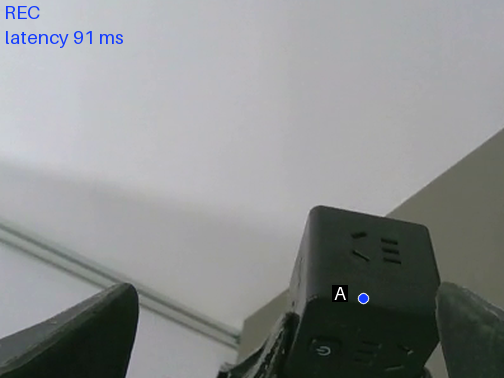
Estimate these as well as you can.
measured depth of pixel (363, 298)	19.4 centimeters
